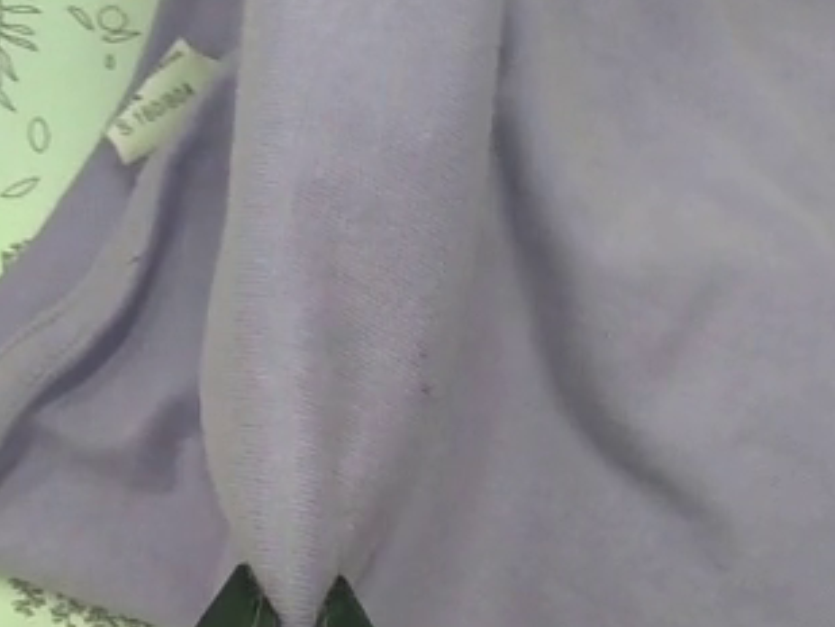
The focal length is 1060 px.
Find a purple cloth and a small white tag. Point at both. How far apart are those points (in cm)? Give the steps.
Purple cloth: at (601, 279), depth ~ 19.7 cm
Small white tag: at (179, 77), depth ~ 20.3 cm
Difference in the image plane ~ 8.9 cm
Depth difference = 20.3 - 19.7 = 0.6 cm
Straight-line distance = sqrt(difference in the image plane**2 + depth difference**2) = sqrt(8.9**2 + 0.6**2) = 8.9 cm
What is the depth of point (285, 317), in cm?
12.8
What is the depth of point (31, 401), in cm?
19.5
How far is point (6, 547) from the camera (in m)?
0.201
